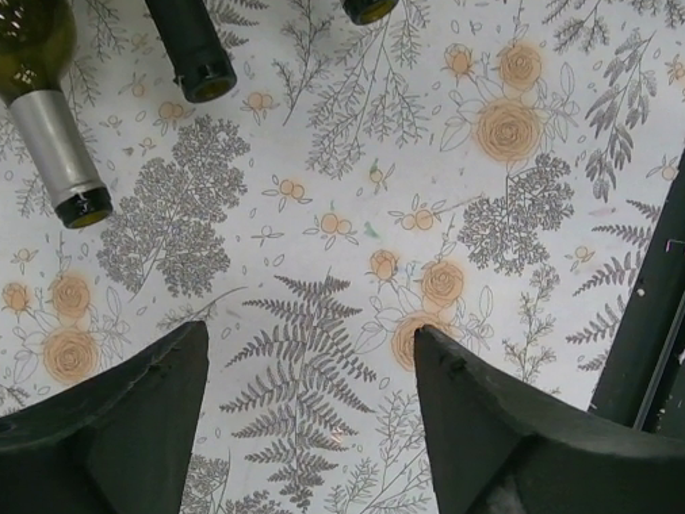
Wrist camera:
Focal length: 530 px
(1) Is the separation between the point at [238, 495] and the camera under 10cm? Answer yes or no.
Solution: no
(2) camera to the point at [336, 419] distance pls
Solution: 34.7cm
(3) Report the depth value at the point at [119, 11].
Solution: 34.9cm
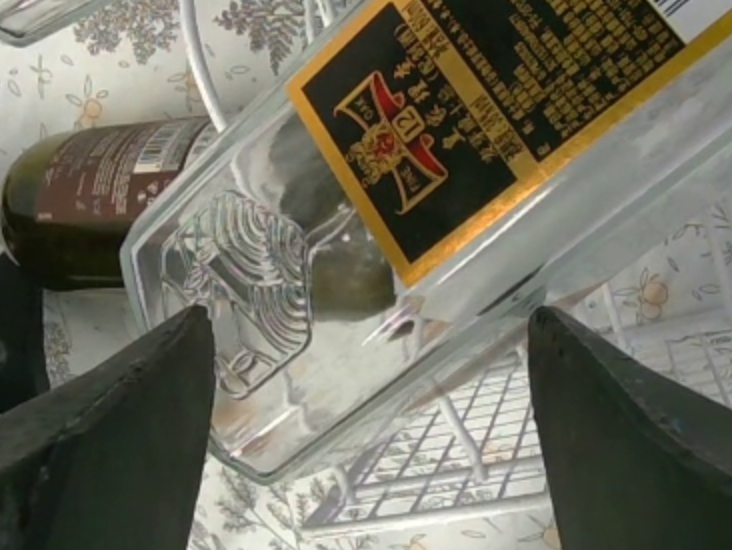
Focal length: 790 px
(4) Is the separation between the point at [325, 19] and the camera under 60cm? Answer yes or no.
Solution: yes
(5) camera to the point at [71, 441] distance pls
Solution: 8.5cm
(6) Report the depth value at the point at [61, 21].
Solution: 17.3cm
